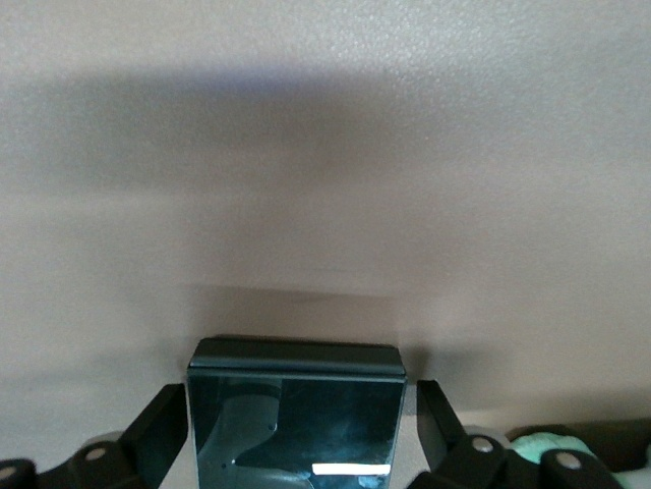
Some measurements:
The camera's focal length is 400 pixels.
(1) Less than 50 mm from the camera: is that where the spot at [232, 206] is? True or false?
Solution: false
(2) closest to cam between the spot at [585, 362] and the spot at [115, 459]?
Solution: the spot at [115, 459]
(3) Looking at this photo, what's the depth of the glossy black rectangular phone at pixel [298, 424]? Roughly is fine.
Solution: 131 mm
(4) Has the spot at [154, 474] got more than 300 mm of space between it and the camera? True or false?
Solution: false
(5) What's the range from the camera to the spot at [365, 384]? Roughly is fine.
Solution: 127 mm
(6) Range to the spot at [421, 253]? Roughly is fine.
Solution: 126 mm
